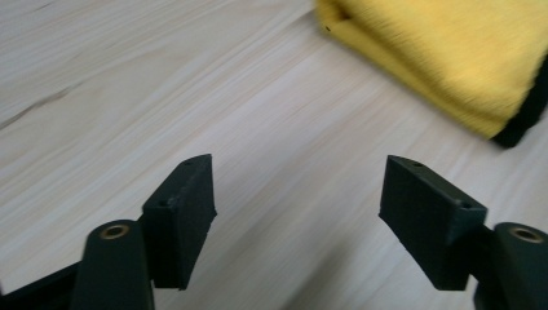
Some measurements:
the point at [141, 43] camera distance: 18.2 cm
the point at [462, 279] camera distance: 7.1 cm
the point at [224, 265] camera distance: 12.2 cm
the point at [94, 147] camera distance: 14.5 cm
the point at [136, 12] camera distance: 19.6 cm
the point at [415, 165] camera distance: 8.9 cm
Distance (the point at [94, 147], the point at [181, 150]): 4.5 cm
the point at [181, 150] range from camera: 14.6 cm
